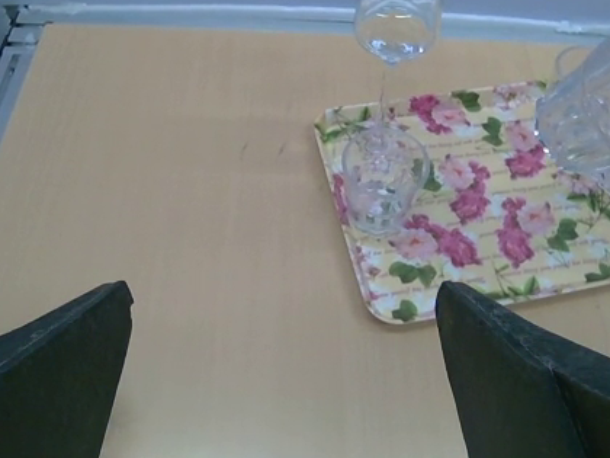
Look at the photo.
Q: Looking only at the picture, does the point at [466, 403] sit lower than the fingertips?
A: yes
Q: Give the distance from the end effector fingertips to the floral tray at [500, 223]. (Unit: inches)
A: around 14.4 in
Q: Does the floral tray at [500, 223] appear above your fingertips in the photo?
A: yes
